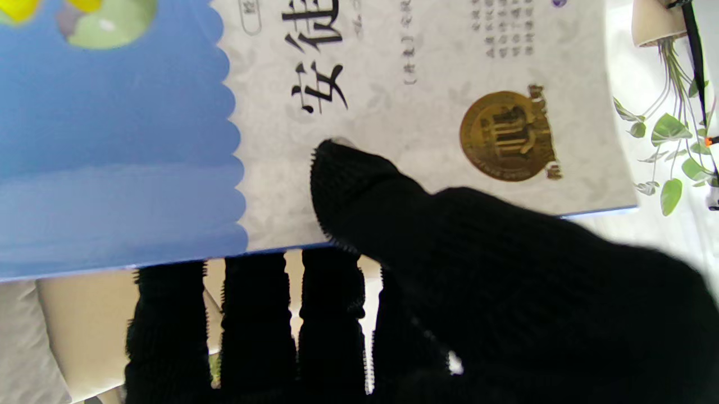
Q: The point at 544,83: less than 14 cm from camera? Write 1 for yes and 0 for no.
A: 1
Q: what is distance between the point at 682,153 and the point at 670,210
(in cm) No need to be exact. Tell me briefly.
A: I get 15 cm.
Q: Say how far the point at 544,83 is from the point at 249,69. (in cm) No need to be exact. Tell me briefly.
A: 9 cm or so.
